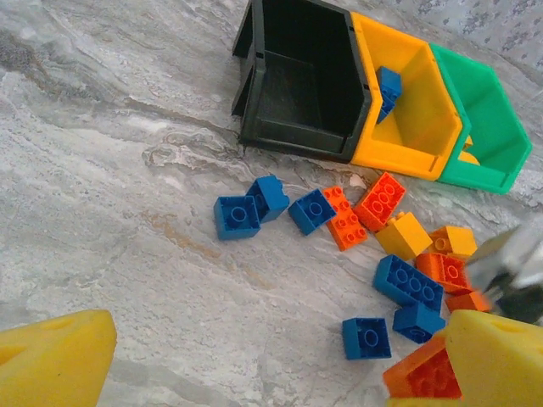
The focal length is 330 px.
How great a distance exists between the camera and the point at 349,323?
0.279 meters

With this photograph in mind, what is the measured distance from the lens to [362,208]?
335 mm

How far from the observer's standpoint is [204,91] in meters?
0.350

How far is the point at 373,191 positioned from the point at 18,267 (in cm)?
31.6

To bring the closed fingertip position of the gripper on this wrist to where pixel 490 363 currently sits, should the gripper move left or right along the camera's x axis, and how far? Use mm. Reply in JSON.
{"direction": "right", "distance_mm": 48}

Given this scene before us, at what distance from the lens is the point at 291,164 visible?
0.352 meters

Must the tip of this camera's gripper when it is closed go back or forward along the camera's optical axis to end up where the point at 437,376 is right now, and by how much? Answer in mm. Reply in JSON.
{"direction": "forward", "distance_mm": 99}

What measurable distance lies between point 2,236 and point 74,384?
0.669 feet

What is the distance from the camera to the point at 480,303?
12.70 inches

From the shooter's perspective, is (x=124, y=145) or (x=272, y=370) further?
(x=124, y=145)

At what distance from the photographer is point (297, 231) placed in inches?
12.48

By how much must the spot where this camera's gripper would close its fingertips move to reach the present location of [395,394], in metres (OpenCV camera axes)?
(0.075, 0.085, 0.115)

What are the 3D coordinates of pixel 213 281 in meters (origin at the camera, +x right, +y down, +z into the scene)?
(-0.050, 0.062, 0.266)

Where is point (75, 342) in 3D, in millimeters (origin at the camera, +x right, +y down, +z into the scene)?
(-47, 32, 77)

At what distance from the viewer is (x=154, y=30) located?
1.189 feet

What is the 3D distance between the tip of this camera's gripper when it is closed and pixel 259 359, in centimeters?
18.1

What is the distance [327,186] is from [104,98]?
0.760 feet

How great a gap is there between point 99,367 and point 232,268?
19.0 cm

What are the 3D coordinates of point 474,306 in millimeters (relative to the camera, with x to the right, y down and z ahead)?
(193, 100, 320)

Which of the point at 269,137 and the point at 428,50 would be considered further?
the point at 428,50

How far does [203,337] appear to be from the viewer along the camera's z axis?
0.802 ft

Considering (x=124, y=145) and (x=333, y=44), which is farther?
(x=333, y=44)

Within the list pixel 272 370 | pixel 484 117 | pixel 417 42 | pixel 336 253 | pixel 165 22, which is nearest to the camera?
pixel 272 370

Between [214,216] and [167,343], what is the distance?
0.107 meters

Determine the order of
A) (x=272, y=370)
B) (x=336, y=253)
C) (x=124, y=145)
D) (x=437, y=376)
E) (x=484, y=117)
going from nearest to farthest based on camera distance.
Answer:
(x=437, y=376), (x=272, y=370), (x=124, y=145), (x=336, y=253), (x=484, y=117)

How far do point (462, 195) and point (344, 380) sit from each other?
0.989 ft

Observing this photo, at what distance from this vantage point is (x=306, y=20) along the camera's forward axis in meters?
0.382
